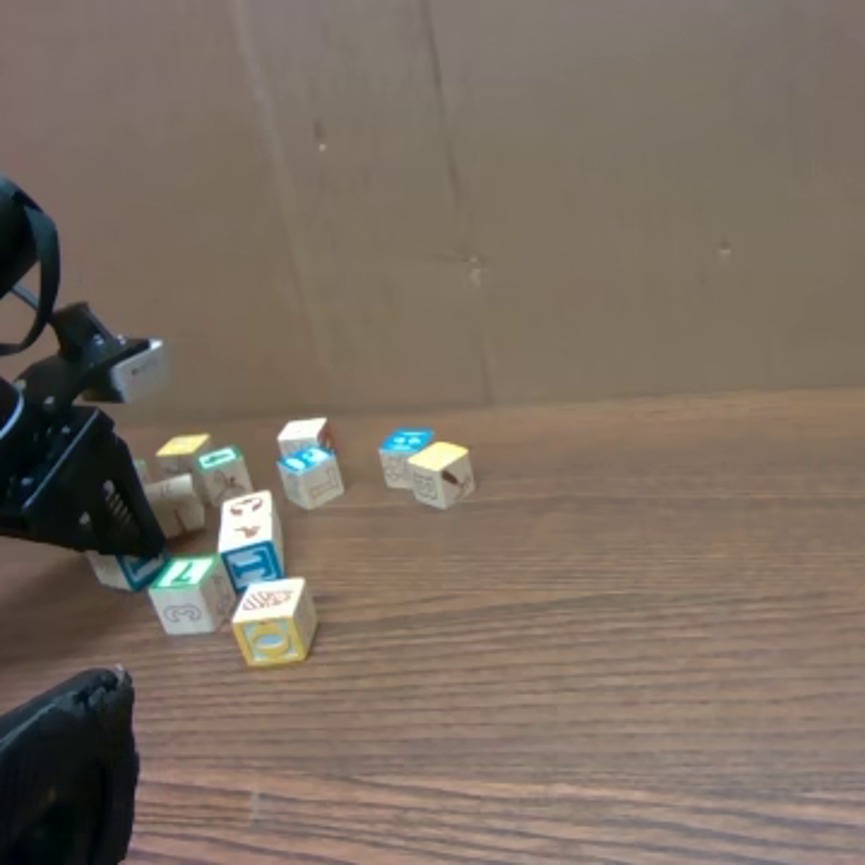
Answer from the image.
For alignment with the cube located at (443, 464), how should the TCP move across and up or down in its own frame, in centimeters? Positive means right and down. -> [-7.1, 15.8]
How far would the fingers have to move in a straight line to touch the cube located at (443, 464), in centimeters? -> 41.2
